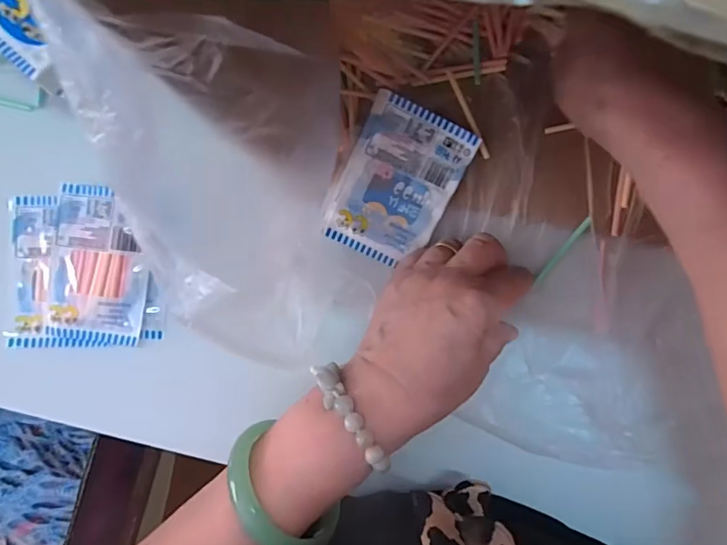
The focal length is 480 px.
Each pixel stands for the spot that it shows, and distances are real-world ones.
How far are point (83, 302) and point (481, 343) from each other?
263 mm

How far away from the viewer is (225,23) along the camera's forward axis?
137mm

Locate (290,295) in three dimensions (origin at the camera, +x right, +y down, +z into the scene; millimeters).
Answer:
(-46, 15, 316)

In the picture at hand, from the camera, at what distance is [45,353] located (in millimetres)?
341

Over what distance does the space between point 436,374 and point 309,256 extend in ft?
0.39

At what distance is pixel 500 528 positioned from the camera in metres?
0.23

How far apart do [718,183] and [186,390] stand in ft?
1.23

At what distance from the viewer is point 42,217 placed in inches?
13.47

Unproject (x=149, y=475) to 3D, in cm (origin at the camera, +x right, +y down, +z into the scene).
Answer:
(-24.3, 23.3, 57.3)

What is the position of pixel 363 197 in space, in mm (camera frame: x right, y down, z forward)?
(1, -51, 321)

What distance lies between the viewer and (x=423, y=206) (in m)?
0.32

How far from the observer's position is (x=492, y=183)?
1.047 feet

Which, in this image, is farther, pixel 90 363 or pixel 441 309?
pixel 90 363

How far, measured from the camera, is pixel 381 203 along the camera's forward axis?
32.2cm

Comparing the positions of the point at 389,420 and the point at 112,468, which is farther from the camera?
the point at 112,468

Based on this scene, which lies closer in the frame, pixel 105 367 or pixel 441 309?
pixel 441 309

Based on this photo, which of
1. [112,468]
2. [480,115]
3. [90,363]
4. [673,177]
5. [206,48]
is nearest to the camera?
[206,48]

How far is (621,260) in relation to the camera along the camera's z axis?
0.31 meters

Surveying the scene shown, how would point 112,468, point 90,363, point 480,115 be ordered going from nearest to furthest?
1. point 480,115
2. point 90,363
3. point 112,468

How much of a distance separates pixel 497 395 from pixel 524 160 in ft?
0.54

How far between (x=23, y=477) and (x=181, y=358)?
306mm

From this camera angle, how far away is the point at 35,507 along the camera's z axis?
0.54m

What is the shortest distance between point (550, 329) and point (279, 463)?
19.9cm
